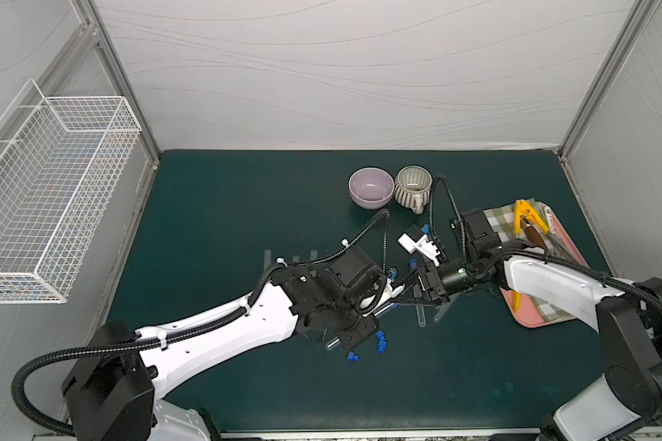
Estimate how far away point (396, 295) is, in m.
0.736
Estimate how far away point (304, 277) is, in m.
0.581
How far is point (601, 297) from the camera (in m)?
0.505
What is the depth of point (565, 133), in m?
1.237
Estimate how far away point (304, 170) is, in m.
1.090
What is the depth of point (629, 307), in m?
0.474
